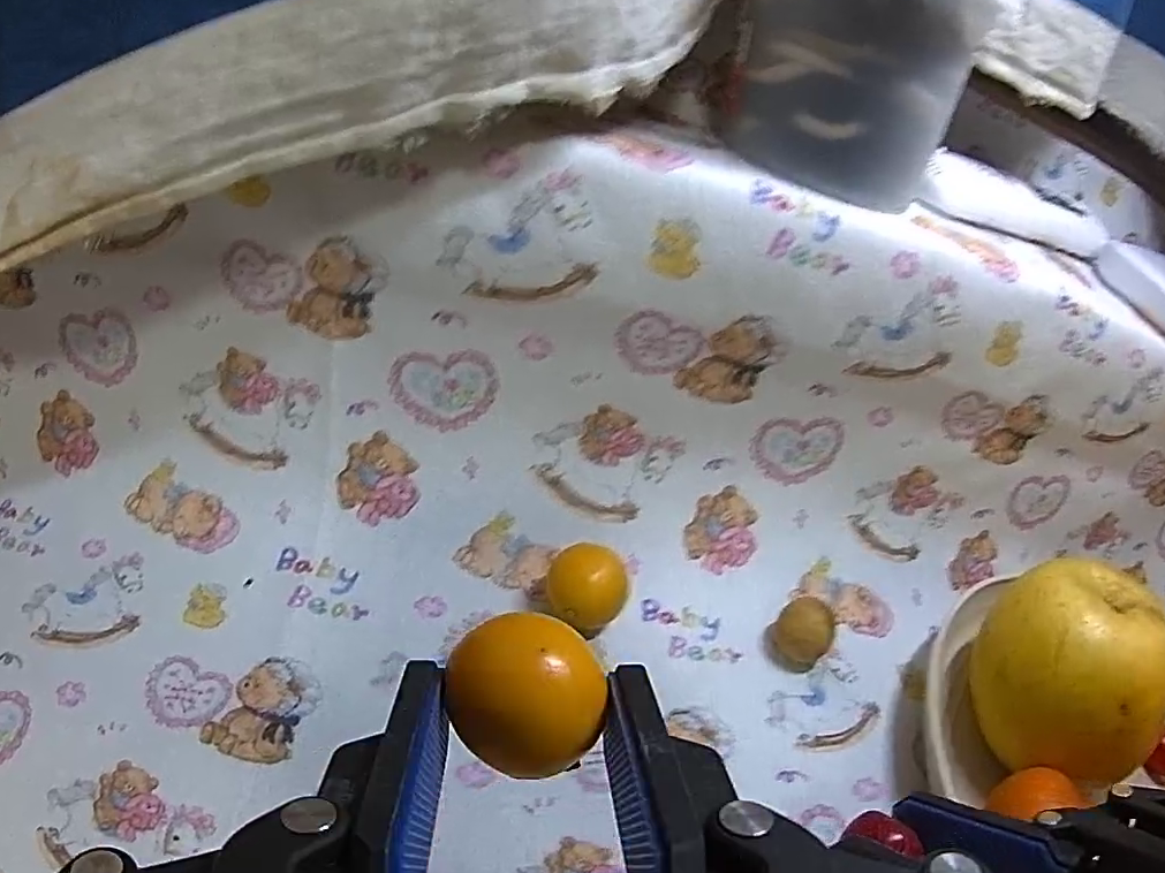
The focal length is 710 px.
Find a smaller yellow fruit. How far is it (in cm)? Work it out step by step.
Pixel: (588, 585)
Edges: (551, 562), (622, 609)
Size in pixels = sqrt((622 - 551)**2 + (609 - 562)**2) = 85 px
True size ~ 2.9 cm
Distance from the camera = focal length * true size / size in pixels = 710 * 2.9 / 85 = 24.2 cm
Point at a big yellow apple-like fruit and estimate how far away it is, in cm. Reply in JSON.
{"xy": [1075, 666], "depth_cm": 16.7}
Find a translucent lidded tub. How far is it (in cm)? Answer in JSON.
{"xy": [856, 44], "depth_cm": 16.5}
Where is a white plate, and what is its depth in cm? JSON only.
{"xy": [937, 689], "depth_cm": 20.6}
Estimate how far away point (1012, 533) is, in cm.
27.3
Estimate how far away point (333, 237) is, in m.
0.202
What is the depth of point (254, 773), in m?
0.185
